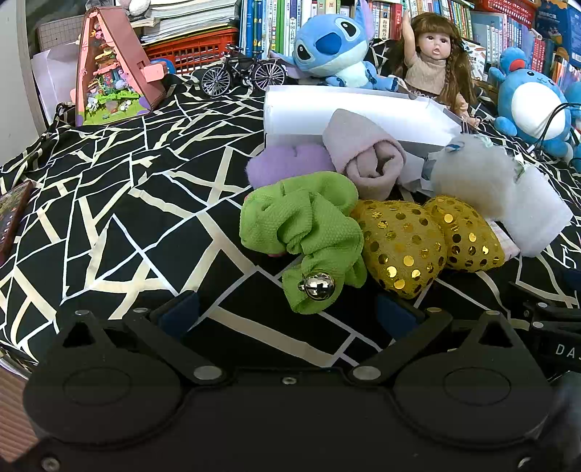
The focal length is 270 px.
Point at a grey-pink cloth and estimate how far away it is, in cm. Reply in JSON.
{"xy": [364, 153], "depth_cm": 18.5}
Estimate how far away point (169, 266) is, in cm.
17.0
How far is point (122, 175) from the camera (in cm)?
25.7
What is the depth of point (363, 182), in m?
0.184
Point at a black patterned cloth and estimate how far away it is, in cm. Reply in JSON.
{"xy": [131, 218], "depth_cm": 20.3}
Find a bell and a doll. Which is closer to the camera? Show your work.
Bell: pixel (317, 285), depth: about 12.3 cm
Doll: pixel (430, 56), depth: about 40.2 cm
Compare the depths: 12.3 < 40.2
Answer: bell
